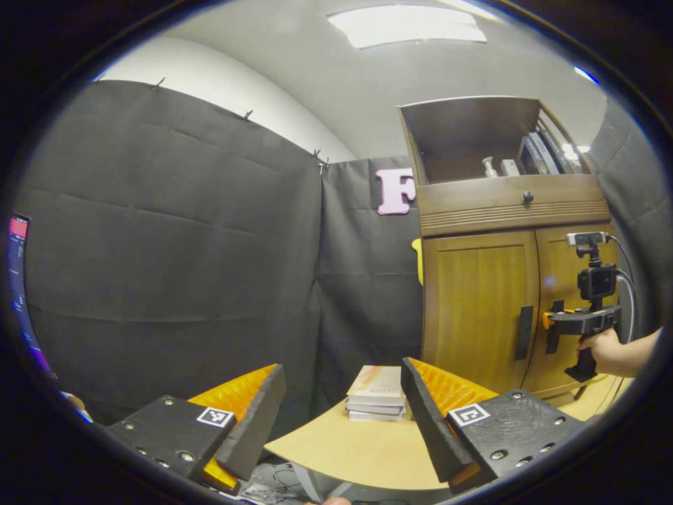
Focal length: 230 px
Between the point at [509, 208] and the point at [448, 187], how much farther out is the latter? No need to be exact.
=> Something like 9 cm.
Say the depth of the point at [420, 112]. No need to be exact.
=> The point at [420, 112] sits about 63 cm away.
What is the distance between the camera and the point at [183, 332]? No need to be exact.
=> It's about 55 cm away.
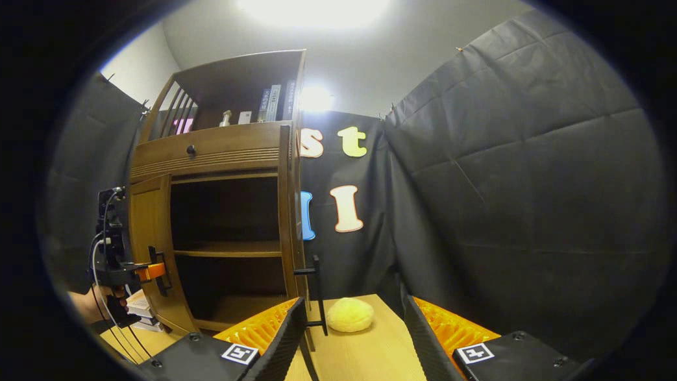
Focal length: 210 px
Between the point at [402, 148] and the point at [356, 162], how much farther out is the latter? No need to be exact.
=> Something like 22 cm.
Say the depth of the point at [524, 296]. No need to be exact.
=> The point at [524, 296] sits about 33 cm away.
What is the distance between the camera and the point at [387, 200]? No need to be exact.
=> It's about 131 cm away.
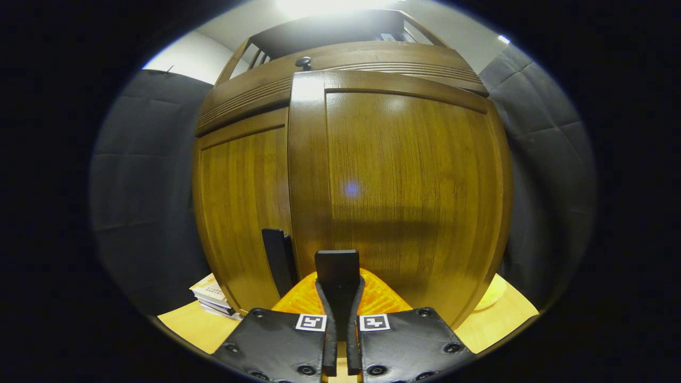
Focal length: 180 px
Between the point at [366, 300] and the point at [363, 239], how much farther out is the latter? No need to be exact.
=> Something like 7 cm.
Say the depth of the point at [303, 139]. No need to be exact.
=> The point at [303, 139] sits about 15 cm away.
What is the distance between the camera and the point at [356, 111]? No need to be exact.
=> It's about 14 cm away.
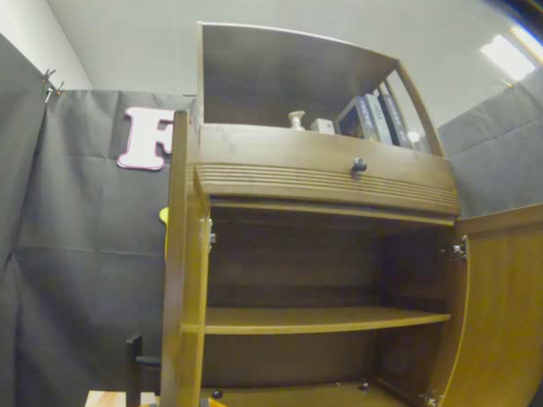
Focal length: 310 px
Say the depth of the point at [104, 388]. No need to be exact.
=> The point at [104, 388] sits about 74 cm away.
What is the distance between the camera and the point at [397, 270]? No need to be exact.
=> It's about 88 cm away.
